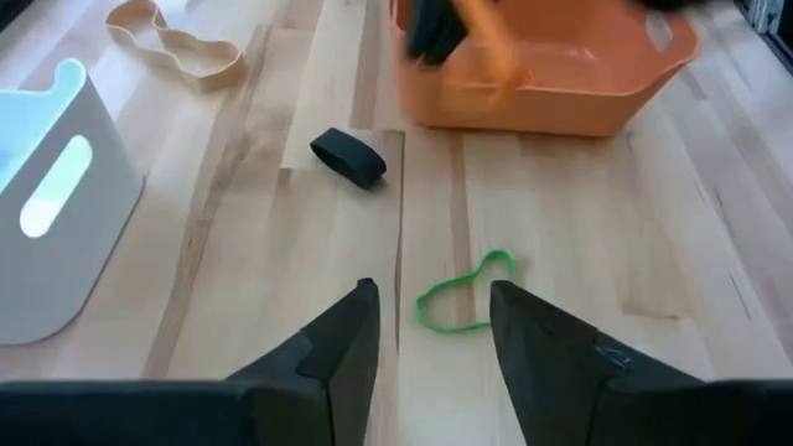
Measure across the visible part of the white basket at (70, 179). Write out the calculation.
True size: about 13.8 cm
Edge pixels: (71, 60), (71, 319)
Size in the image = 319 - 60 = 259 px
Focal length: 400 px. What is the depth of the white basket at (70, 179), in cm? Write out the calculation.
Distance from the camera = focal length * true size / size in the image = 400 * 13.8 / 259 = 21.3 cm
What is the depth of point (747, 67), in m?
0.38
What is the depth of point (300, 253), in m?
0.25
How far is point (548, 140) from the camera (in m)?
0.31
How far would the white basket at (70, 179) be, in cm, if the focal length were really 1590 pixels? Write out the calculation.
Distance from the camera = focal length * true size / size in the image = 1590 * 13.8 / 259 = 84.7 cm
